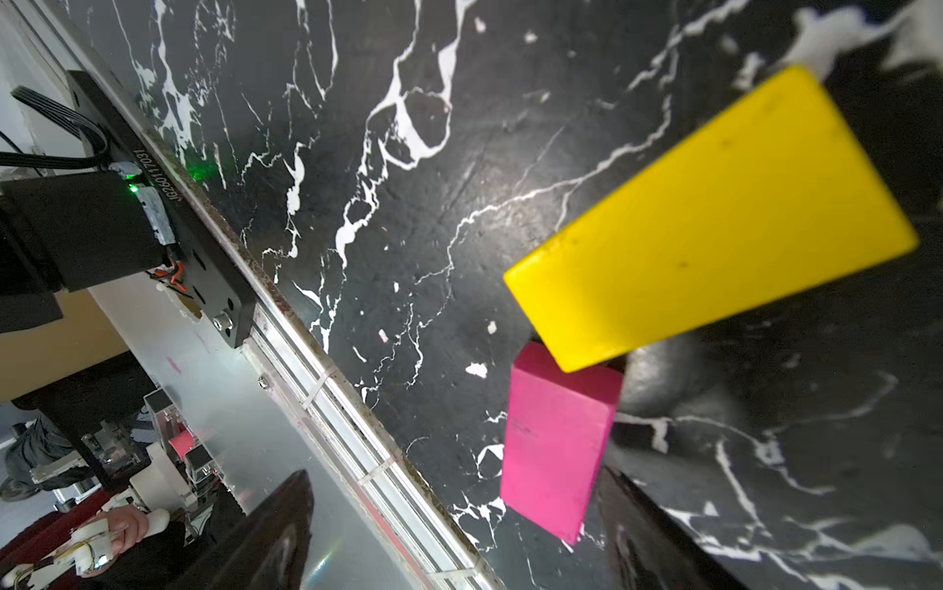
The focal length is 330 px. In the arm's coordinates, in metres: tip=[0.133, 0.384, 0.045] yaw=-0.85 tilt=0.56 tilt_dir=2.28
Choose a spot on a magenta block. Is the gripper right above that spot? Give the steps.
Magenta block: pixel (561, 406)
Where the gripper would land: (512, 406)
Error right in the image ~ 0.019 m
Error up in the image ~ 0.022 m
Image right, in the arm's axes = (cos(yaw), sin(yaw)) = (cos(-0.85), sin(-0.85)) = (0.660, -0.751)
Image up, in the arm's axes = (-sin(yaw), cos(yaw)) = (0.751, 0.660)
Move = error right * image right + error up * image up = 0.019 * (0.660, -0.751) + 0.022 * (0.751, 0.660) = (0.029, 0.000) m
Goal = tip + move = (0.133, 0.384) + (0.029, 0.000) = (0.162, 0.384) m
Length of the move = sqrt(0.029**2 + 0.000**2) = 0.029 m
Lined up (within 0.02 m)? 0.029 >= 0.02, so no
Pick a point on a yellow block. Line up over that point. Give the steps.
Yellow block: pixel (764, 210)
Where the gripper would land: (512, 406)
Error right in the image ~ 0.045 m
Error up in the image ~ 0.076 m
Image right, in the arm's axes = (cos(yaw), sin(yaw)) = (cos(-0.85), sin(-0.85)) = (0.660, -0.751)
Image up, in the arm's axes = (-sin(yaw), cos(yaw)) = (0.751, 0.660)
Move = error right * image right + error up * image up = 0.045 * (0.660, -0.751) + 0.076 * (0.751, 0.660) = (0.087, 0.016) m
Goal = tip + move = (0.133, 0.384) + (0.087, 0.016) = (0.220, 0.400) m
Length of the move = sqrt(0.087**2 + 0.016**2) = 0.088 m
Already lined up (within 0.02 m)? 0.088 >= 0.02, so no
